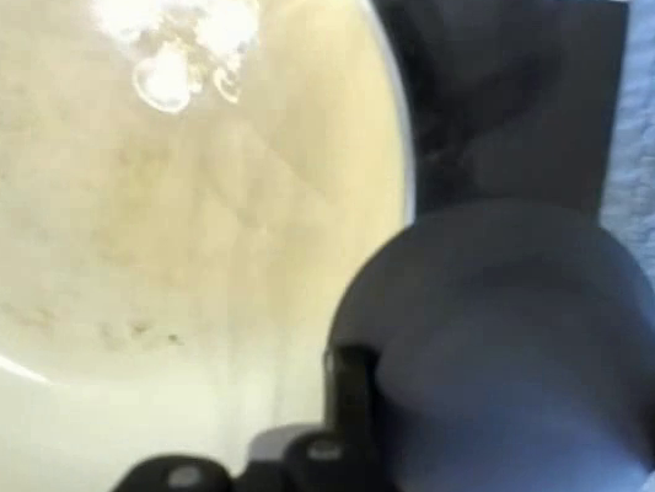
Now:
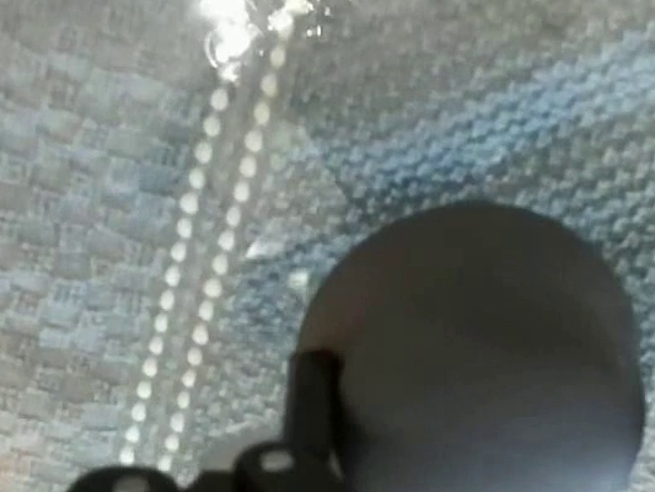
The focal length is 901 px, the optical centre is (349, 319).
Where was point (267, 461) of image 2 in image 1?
on the gripper
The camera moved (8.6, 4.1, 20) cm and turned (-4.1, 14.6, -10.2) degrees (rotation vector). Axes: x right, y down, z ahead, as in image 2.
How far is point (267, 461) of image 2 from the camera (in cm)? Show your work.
Same point in image 1: it moves with the camera, so can't triangulate
Depth by eye ≈ 12.1 cm
